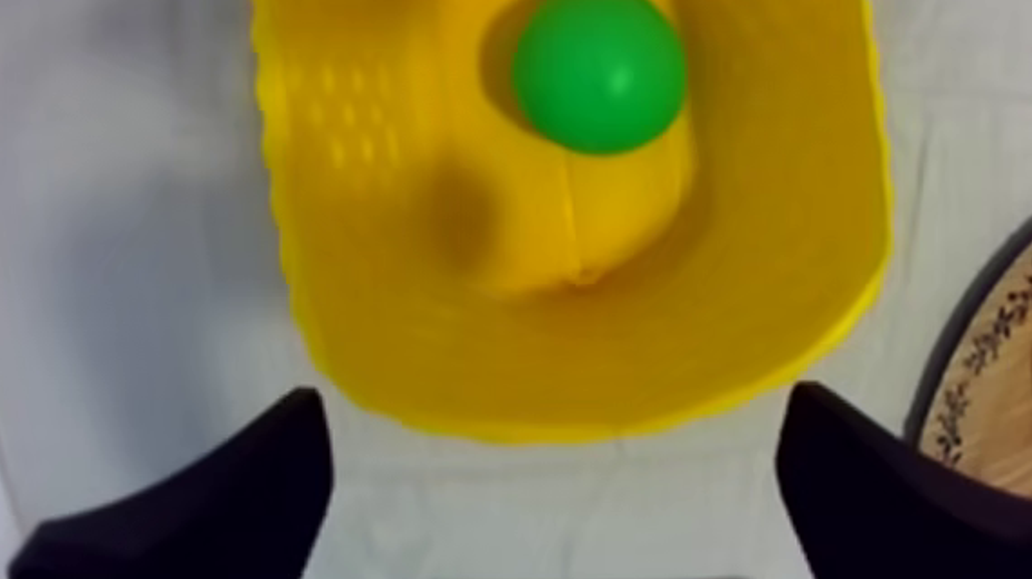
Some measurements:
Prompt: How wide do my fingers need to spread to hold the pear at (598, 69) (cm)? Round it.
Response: I'd estimate 6 cm.

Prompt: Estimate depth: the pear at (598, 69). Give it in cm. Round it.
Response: That's 23 cm.

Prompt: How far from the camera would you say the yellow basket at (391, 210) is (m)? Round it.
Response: The yellow basket at (391, 210) sits about 0.28 m away.

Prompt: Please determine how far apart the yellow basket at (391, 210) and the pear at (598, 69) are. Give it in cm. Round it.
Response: Somewhere around 10 cm.

